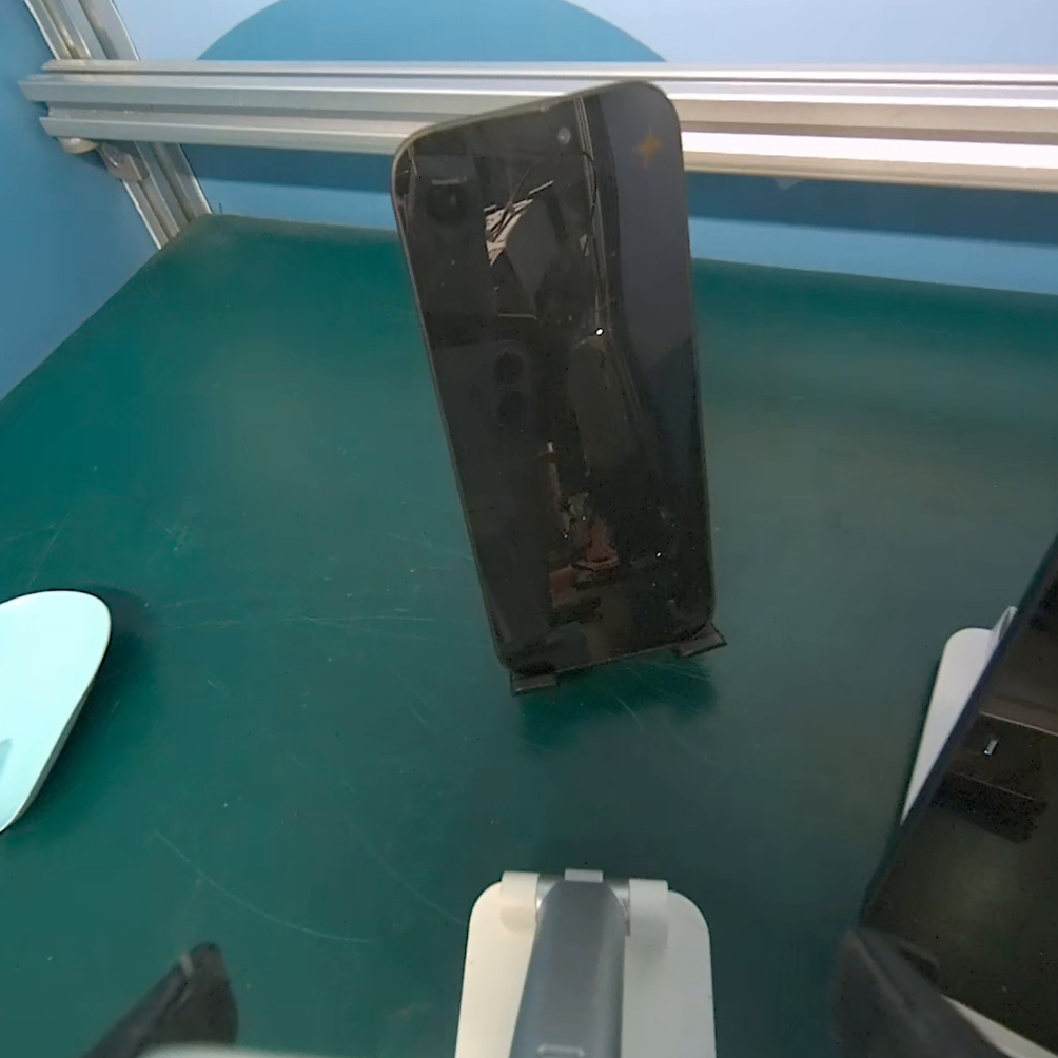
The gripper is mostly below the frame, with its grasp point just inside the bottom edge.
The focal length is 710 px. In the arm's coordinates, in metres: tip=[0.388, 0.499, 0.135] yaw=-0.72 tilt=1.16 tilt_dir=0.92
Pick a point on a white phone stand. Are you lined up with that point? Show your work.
White phone stand: pixel (488, 978)
Spot straight below the gripper: (549, 1041)
Gap right in the image: about -0.020 m
Gap up in the image: about 0.020 m
Image right, in the arm's axes = (cos(yaw), sin(yaw)) = (cos(-0.72), sin(-0.72)) = (0.752, -0.659)
Image up, in the arm's axes = (-sin(yaw), cos(yaw)) = (0.659, 0.752)
Move = gap right * image right + gap up * image up = -0.020 * (0.752, -0.659) + 0.020 * (0.659, 0.752) = (-0.002, 0.028) m
Target = tip + move = (0.388, 0.499) + (-0.002, 0.028) = (0.386, 0.527) m
Distance to move = sqrt((-0.002)^2 + 0.028^2) = 0.028 m
Lined up (within 0.02 m)? 0.028 >= 0.02, so no
